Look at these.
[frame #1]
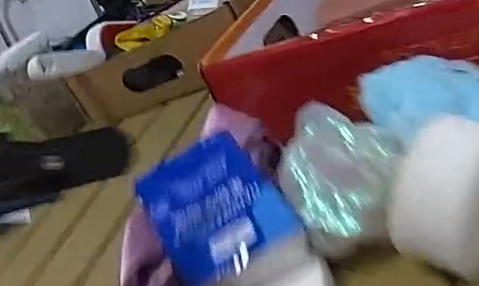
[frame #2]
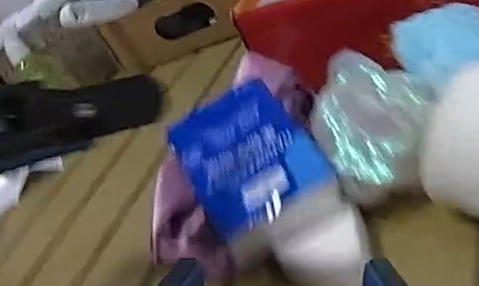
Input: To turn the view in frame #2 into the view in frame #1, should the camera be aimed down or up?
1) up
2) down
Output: 1
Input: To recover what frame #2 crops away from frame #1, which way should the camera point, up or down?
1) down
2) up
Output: 2
